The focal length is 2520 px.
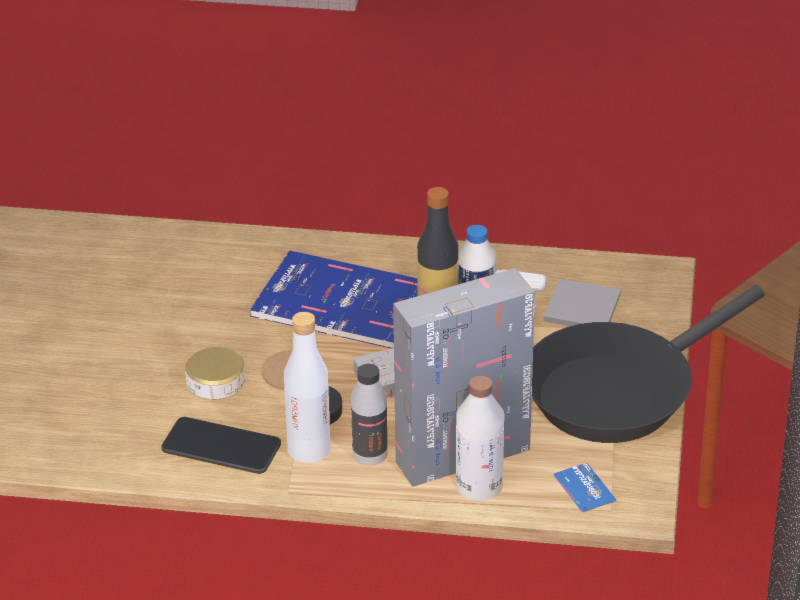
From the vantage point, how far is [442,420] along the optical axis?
3405 mm

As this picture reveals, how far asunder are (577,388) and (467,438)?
297mm

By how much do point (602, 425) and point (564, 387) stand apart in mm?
97

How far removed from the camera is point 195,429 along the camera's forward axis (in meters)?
3.545

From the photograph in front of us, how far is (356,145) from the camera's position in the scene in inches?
226.04

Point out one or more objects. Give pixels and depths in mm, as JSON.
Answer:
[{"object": "tile", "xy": [581, 303], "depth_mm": 3757}, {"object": "box", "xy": [455, 355], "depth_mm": 3345}]

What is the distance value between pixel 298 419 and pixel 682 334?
0.587 m

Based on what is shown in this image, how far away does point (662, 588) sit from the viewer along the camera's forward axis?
4609mm

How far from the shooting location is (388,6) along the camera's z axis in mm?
6216

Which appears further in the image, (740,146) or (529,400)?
(740,146)

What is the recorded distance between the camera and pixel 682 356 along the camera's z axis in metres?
3.602

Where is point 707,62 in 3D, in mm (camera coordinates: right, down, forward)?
(732, -565, 6003)

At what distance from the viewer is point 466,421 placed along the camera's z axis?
3.359m

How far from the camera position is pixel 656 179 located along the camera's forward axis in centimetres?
562.6

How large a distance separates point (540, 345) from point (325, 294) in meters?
0.354

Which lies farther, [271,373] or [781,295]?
[781,295]

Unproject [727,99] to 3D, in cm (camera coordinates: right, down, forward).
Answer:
(76.3, -46.7, 587.7)

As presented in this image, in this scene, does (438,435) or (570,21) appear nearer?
(438,435)
